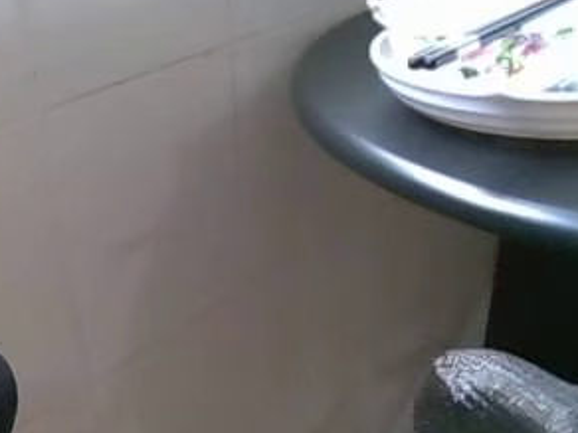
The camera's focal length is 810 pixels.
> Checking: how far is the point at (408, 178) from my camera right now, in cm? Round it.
44 centimeters
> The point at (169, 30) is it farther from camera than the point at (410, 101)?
yes
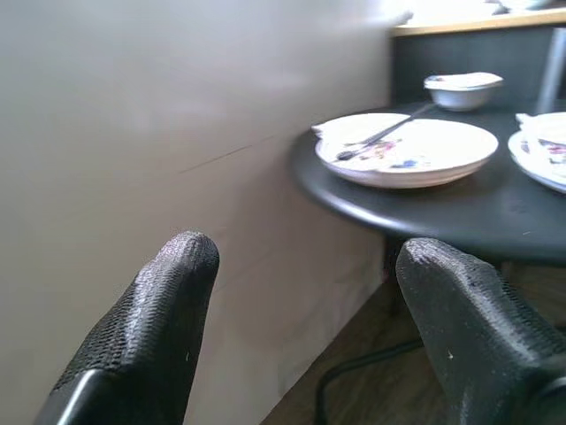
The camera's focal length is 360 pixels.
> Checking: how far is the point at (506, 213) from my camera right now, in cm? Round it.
35 centimeters
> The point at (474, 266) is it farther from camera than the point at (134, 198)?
no
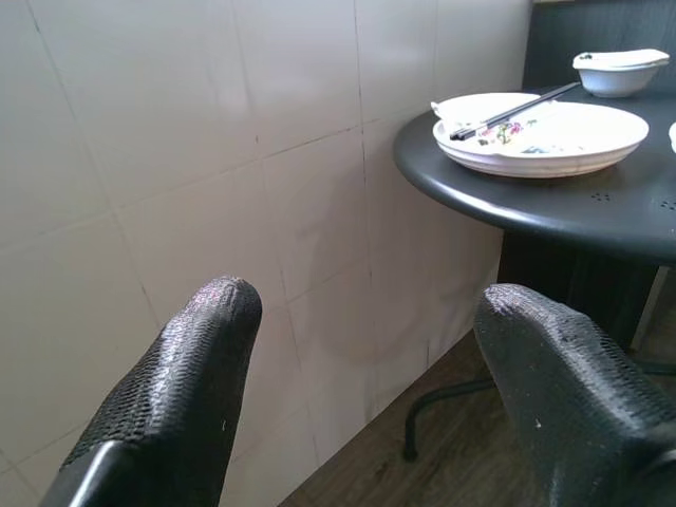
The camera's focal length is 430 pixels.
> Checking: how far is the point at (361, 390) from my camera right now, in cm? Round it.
92 centimeters
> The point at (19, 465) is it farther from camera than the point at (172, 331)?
yes
